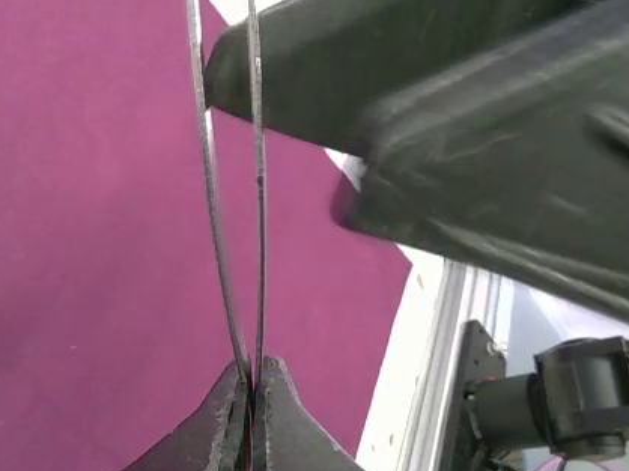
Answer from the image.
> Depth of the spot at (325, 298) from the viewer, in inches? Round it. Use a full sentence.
From where the picture was taken, the spot at (325, 298) is about 17in away.
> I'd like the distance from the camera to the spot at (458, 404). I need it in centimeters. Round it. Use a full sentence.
The range from the camera to the spot at (458, 404) is 50cm.
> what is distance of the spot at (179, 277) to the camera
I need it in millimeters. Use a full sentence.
Relative to the camera, the spot at (179, 277) sits at a depth of 329mm.
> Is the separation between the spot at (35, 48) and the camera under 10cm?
Nope.
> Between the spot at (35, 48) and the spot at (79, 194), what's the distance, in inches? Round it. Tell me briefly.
Straight-line distance, the spot at (35, 48) to the spot at (79, 194): 3in.
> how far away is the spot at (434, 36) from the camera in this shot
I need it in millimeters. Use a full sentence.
The distance from the camera to the spot at (434, 36) is 128mm.
